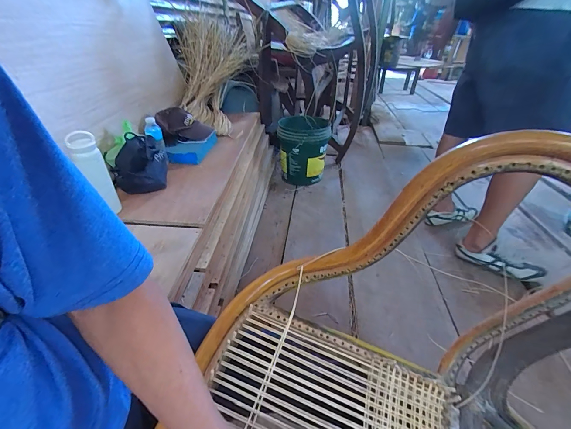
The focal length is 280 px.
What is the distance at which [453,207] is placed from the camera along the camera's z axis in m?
1.335

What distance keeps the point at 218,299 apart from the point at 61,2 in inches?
45.33

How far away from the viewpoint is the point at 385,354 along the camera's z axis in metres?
0.476

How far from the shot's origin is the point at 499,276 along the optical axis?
1.016m

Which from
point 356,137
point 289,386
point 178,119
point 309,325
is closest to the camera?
point 289,386

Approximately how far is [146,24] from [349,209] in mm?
1373

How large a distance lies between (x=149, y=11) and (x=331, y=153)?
131.7cm

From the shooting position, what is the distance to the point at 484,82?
1.100 metres

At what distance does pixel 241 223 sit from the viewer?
1.077 m

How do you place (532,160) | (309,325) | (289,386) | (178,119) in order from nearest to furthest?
(532,160) → (289,386) → (309,325) → (178,119)

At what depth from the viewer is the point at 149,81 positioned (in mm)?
1328

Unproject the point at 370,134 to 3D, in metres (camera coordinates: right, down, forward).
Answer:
(0.728, -0.677, 2.401)

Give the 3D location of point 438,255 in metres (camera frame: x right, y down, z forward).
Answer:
(0.634, 0.169, 1.167)

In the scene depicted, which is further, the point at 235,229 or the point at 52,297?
the point at 235,229

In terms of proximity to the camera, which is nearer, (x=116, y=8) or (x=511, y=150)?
(x=511, y=150)

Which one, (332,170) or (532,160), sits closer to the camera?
(532,160)

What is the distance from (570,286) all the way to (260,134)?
60.22 inches

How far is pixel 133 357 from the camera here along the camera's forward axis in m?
0.268

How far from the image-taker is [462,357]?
1.559 ft

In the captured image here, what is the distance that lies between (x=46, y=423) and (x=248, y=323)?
0.912 ft

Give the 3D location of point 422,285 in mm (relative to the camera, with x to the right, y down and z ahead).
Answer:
(499, 261, 1030)

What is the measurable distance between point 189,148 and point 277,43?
4.711 ft

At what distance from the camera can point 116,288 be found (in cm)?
24.2
